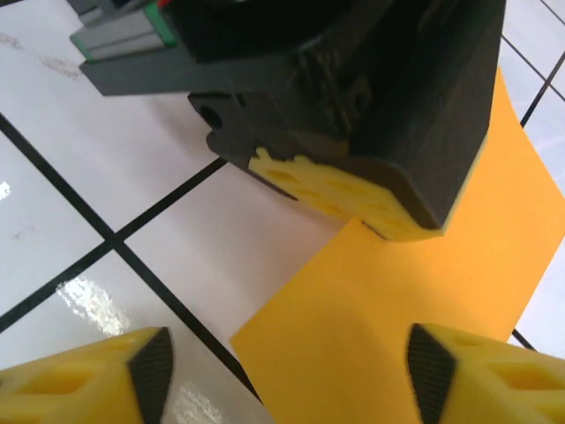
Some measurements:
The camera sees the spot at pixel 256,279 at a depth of 129 millimeters.
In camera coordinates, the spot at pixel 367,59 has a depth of 55 millimeters.
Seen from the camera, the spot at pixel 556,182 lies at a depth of 221 millimeters.
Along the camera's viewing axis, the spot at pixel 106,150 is 126 millimeters out.
